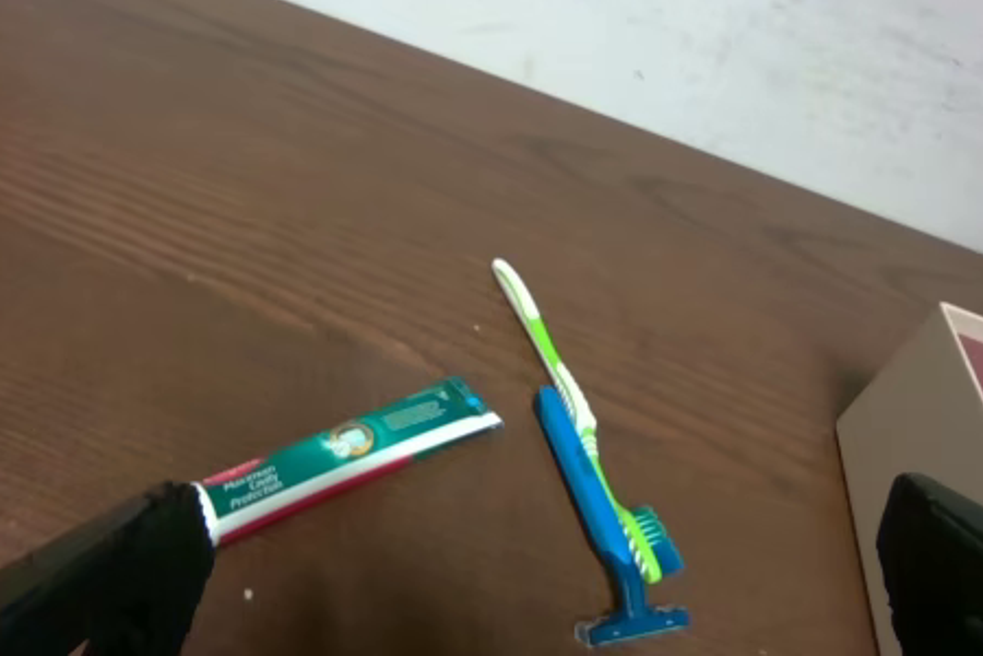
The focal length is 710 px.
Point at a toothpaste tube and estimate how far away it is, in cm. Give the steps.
Pixel: (287, 482)
Edges: (334, 427), (358, 484)
Size in the image = sqrt((358 - 334)**2 + (484 - 427)**2) = 62 px
True size ~ 2.2 cm
Depth = focal length * true size / size in the image = 710 * 2.2 / 62 = 25.2 cm
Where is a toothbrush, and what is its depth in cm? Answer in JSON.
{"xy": [649, 545], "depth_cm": 27.2}
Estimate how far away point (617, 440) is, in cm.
32.5
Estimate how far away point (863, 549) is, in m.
0.31
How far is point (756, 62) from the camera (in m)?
0.56
